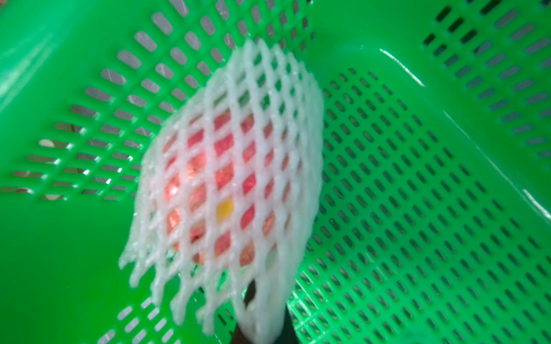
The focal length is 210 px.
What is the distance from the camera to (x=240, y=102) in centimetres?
8.2

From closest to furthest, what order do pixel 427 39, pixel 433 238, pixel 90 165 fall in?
pixel 90 165, pixel 427 39, pixel 433 238

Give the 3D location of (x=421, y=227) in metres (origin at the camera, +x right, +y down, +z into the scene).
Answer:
(0.084, 0.029, 0.130)

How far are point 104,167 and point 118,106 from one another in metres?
0.033

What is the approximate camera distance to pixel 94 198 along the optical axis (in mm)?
97

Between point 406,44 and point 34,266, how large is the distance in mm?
199

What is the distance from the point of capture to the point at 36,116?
0.060 metres

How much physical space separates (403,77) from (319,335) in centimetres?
15.2

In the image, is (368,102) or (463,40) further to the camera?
(368,102)

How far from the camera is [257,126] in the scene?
78mm

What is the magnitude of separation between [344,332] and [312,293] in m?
0.029

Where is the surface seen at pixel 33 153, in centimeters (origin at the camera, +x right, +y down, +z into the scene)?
(-8.0, -0.6, 6.6)

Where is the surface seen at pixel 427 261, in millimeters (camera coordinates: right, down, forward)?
(87, 48, 130)

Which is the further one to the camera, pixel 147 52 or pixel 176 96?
pixel 176 96

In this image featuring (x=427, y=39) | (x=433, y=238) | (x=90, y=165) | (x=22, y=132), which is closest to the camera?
(x=22, y=132)

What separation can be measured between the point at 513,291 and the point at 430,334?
48mm

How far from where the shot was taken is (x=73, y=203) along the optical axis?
0.296ft

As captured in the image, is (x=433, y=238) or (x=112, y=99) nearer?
(x=112, y=99)

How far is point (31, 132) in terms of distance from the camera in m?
0.062

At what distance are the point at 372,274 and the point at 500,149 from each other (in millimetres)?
91

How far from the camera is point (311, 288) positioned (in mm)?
136

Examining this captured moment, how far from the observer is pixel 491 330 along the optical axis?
0.416 ft

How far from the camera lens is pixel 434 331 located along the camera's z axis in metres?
0.130
